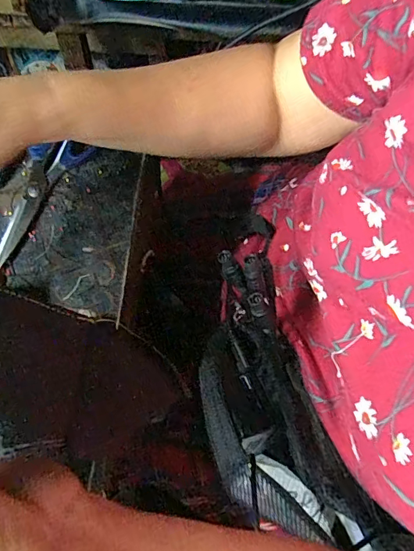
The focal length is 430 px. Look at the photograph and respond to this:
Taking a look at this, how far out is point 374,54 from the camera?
249 mm

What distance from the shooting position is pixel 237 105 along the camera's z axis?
1.056 feet

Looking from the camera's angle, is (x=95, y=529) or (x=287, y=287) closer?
(x=95, y=529)

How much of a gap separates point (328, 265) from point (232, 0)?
19.45 inches

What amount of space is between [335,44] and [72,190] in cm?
23.3

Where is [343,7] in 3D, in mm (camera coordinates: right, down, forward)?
(83, -167, 260)

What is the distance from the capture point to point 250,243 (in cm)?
43.0

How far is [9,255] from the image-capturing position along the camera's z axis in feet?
1.123

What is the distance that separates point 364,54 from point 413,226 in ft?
0.374

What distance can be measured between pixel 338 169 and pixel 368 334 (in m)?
0.102

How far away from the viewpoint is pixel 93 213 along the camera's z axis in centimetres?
35.9

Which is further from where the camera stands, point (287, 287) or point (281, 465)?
point (281, 465)

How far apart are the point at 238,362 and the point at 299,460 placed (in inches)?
3.45

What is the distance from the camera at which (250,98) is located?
325mm

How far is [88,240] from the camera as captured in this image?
0.352 meters

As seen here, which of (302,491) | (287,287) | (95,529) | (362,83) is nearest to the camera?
(95,529)

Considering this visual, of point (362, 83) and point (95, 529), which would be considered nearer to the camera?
point (95, 529)

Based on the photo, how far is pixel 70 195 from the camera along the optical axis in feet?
1.195

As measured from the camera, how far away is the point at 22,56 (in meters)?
0.972

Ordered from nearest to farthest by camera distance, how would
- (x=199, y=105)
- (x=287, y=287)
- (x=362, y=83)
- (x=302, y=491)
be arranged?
(x=362, y=83)
(x=199, y=105)
(x=287, y=287)
(x=302, y=491)

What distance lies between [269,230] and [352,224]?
0.160 m

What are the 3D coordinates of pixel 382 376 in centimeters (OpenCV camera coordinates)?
(9.2, 5.1, 25.1)

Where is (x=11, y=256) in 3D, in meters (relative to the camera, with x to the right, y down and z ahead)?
(-0.161, -0.018, 0.343)
